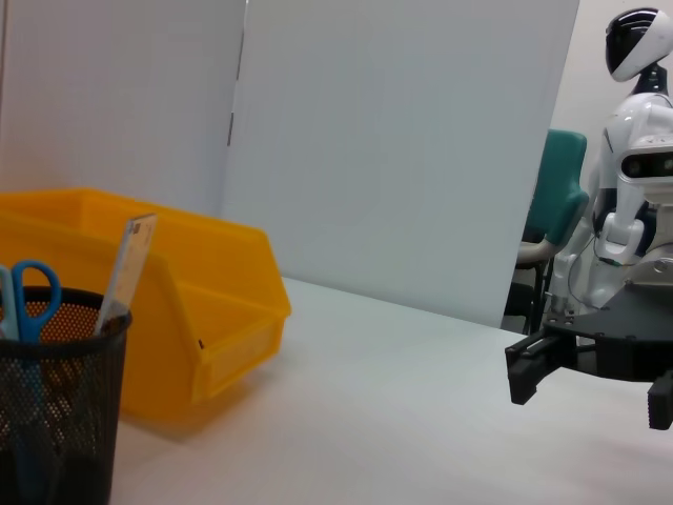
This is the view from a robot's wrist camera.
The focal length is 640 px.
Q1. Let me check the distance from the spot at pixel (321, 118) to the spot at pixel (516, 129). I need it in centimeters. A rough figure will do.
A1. 24

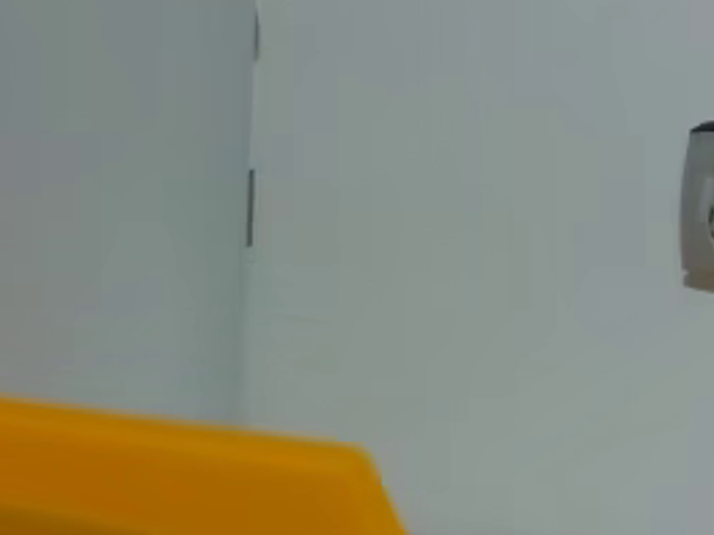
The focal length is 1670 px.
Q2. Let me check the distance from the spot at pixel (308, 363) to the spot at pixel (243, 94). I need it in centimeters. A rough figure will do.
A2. 15

